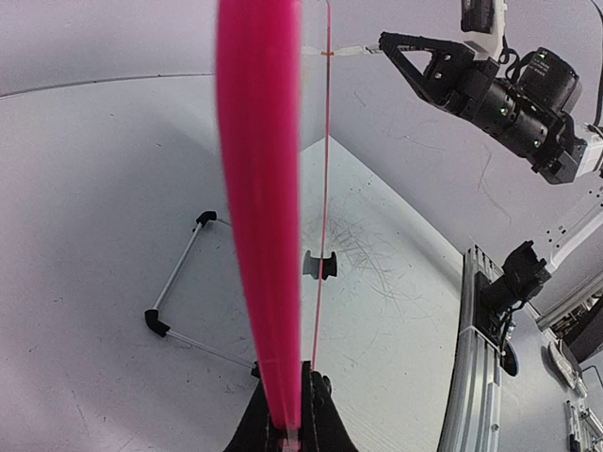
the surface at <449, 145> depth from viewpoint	0.654 metres
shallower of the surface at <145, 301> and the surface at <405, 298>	the surface at <145, 301>
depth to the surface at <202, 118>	0.509 metres
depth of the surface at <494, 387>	0.381 metres
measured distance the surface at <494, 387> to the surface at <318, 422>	0.485 metres
